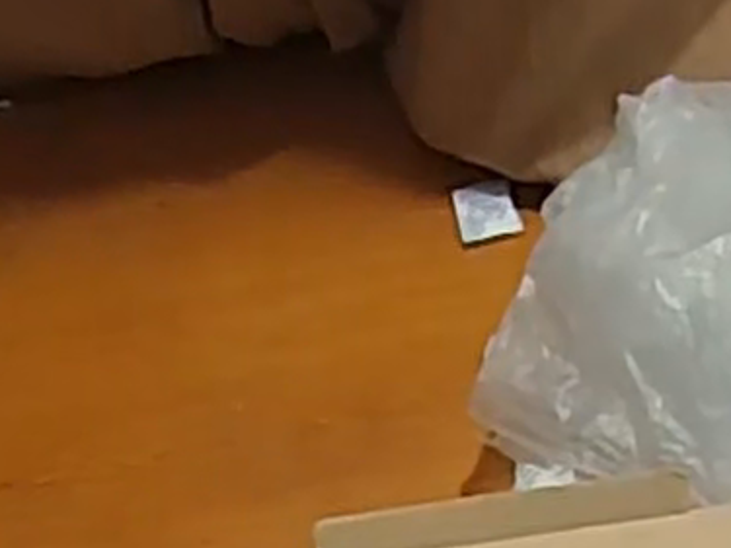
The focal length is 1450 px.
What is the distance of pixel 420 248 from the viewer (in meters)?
0.690

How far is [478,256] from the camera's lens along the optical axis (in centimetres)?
67.7

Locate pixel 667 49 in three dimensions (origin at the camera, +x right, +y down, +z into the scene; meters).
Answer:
(0.132, -0.098, 0.632)

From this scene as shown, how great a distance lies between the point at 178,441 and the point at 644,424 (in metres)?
0.235

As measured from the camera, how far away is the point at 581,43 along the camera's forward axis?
24.05 inches

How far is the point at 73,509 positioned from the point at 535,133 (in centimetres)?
26.3

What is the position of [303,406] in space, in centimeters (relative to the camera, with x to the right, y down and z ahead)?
(-2.7, 6.0, 65.8)

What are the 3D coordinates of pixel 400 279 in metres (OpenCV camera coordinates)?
(0.017, 0.003, 0.684)

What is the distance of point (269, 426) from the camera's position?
0.656m

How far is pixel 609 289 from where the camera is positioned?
537 mm

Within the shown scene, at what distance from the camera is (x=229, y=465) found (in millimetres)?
648

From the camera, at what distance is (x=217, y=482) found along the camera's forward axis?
0.643 metres

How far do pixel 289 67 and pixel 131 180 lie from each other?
0.099m

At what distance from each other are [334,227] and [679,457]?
25.4 centimetres

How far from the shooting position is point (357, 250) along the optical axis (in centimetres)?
70.0

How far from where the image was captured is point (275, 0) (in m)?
0.700
